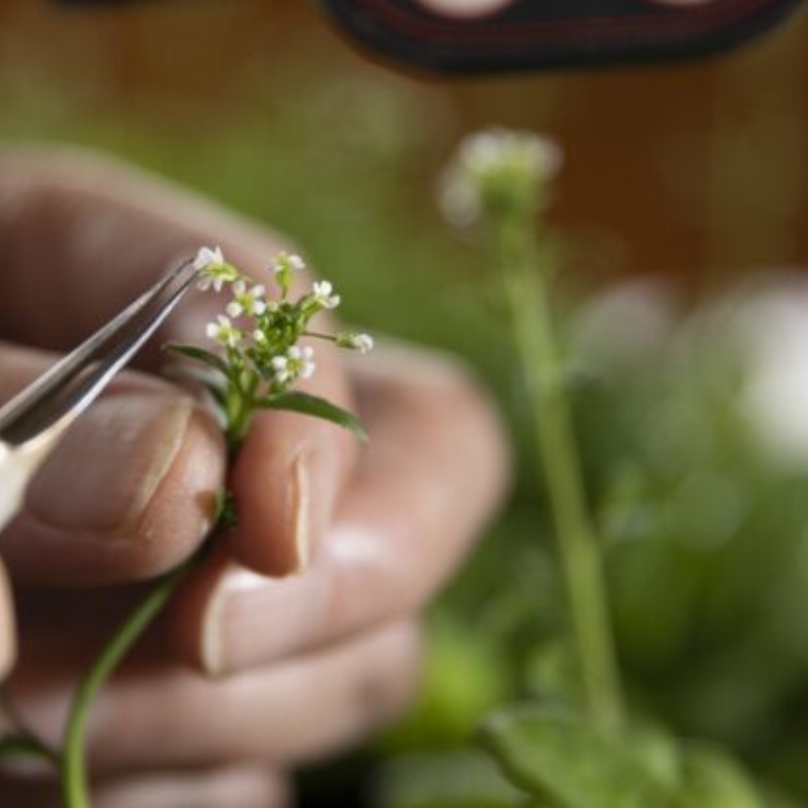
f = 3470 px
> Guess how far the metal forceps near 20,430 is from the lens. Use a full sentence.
Looking through the camera, the metal forceps near 20,430 is about 32.2 centimetres away.
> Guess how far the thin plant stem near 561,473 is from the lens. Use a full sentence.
Looking through the camera, the thin plant stem near 561,473 is about 43.4 centimetres away.
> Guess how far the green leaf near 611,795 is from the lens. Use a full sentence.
Looking through the camera, the green leaf near 611,795 is about 37.2 centimetres away.
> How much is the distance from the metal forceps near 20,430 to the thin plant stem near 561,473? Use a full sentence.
The metal forceps near 20,430 and the thin plant stem near 561,473 are 12.7 centimetres apart.
